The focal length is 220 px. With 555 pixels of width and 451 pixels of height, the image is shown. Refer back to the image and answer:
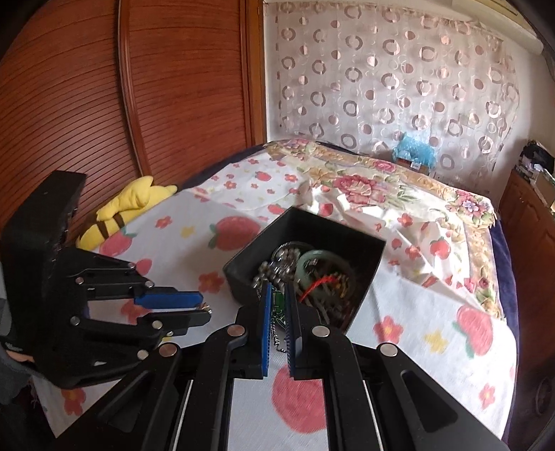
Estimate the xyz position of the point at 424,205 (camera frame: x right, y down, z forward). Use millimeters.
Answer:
(685, -98, 854)

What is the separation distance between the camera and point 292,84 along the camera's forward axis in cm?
179.9

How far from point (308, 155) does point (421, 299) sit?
1.126 metres

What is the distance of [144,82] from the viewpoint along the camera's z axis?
59.9cm

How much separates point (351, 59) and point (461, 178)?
1370 mm

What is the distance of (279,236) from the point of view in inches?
10.78

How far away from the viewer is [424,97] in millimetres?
1246

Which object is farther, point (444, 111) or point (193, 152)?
point (444, 111)

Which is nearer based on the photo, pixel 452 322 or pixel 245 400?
pixel 245 400

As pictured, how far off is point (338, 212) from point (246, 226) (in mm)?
533

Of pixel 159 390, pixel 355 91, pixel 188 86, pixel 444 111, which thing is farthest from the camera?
pixel 355 91

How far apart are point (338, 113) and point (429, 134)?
33.28 inches

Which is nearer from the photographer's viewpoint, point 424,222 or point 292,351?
point 292,351

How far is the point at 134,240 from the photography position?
32.1cm

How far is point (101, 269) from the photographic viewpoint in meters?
0.135

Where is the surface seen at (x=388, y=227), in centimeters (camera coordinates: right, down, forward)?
(35.8, 0.3, 64.0)

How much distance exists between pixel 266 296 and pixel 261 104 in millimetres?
2307

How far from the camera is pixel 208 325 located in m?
0.210

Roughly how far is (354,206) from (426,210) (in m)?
0.367

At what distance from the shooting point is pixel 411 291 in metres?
0.230

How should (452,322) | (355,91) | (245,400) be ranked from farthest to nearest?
1. (355,91)
2. (452,322)
3. (245,400)

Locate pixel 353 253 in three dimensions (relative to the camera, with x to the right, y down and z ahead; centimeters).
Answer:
(9.2, 3.3, 24.9)

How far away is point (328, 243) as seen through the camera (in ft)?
0.873
